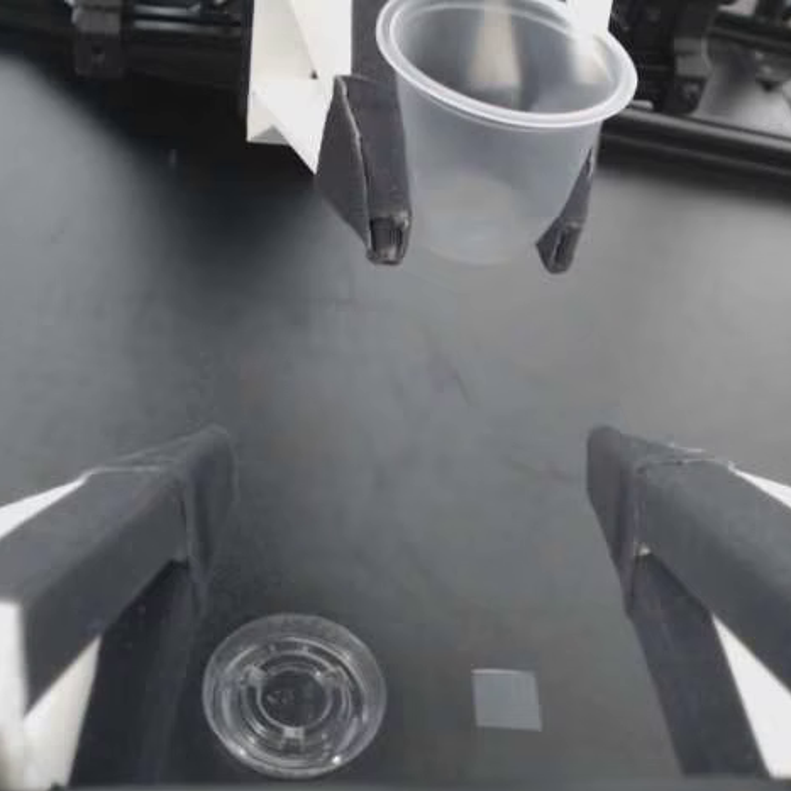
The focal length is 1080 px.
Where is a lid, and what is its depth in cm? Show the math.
Pixel: (293, 695)
Endpoints: (202, 696), (387, 696)
Span in pixels = 387 - 202 = 185 px
Physical span ≈ 4.9 cm
Distance = focal length * physical span / span in pixels = 1080 * 4.9 / 185 = 28.6 cm
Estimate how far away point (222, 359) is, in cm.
37.4
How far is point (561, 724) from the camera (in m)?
0.301
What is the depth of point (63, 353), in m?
0.359
